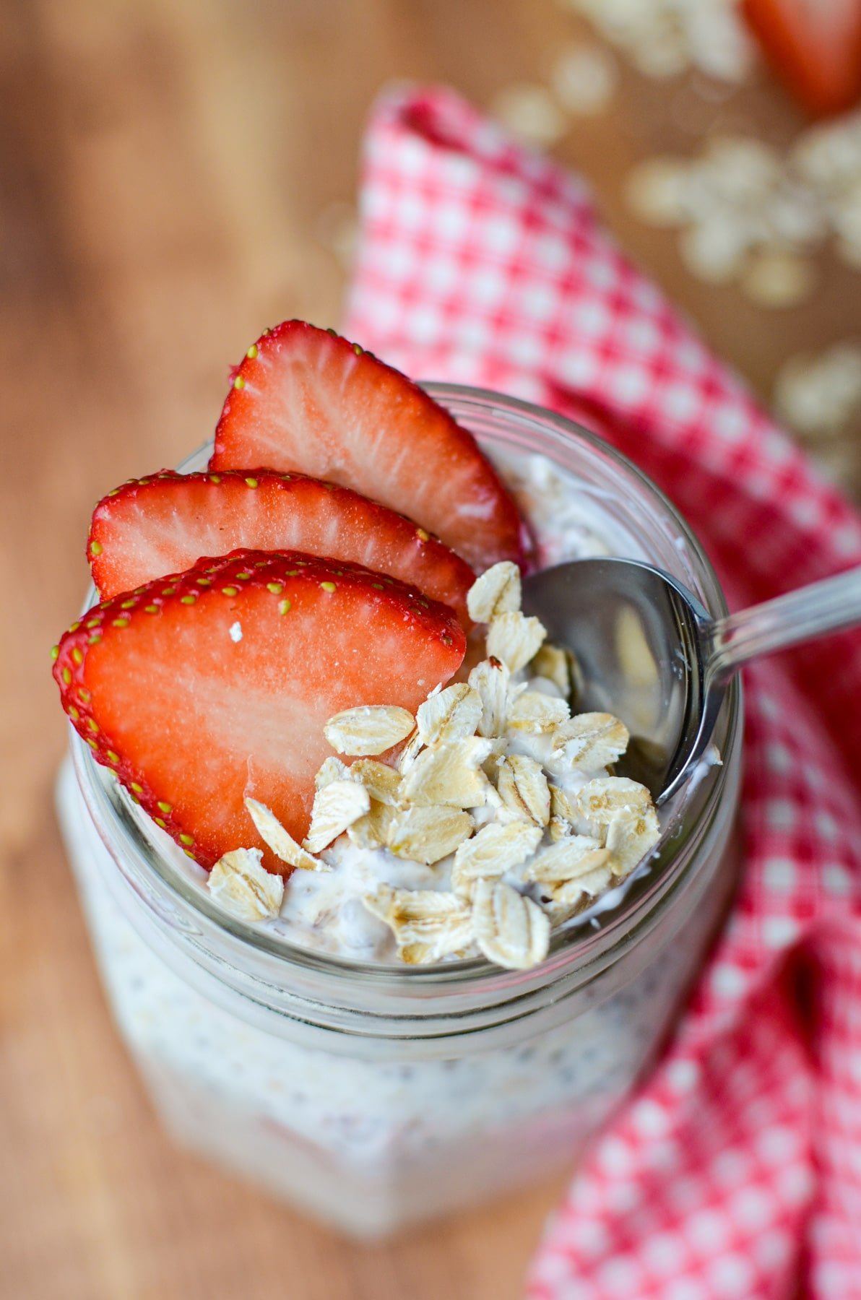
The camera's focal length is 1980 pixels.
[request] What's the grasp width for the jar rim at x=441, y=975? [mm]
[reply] 68 millimeters
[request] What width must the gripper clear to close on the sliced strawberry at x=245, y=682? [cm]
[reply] 3.1 centimeters
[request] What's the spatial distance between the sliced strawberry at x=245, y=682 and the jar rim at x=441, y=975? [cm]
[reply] 3.7 centimeters
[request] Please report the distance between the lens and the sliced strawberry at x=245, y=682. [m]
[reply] 0.208 meters
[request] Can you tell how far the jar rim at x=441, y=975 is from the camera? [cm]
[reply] 20.5 centimeters
